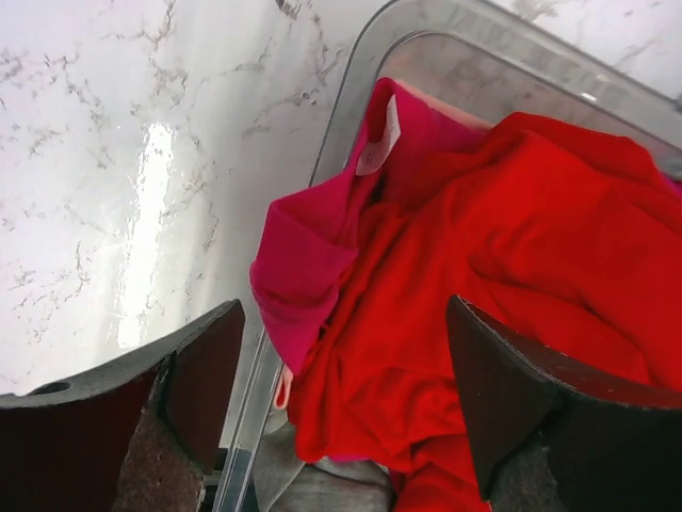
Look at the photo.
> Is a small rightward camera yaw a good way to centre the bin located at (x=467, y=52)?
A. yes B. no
A
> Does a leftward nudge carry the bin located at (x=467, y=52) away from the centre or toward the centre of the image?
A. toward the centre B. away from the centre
A
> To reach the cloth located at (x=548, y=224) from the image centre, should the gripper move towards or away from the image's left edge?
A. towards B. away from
B
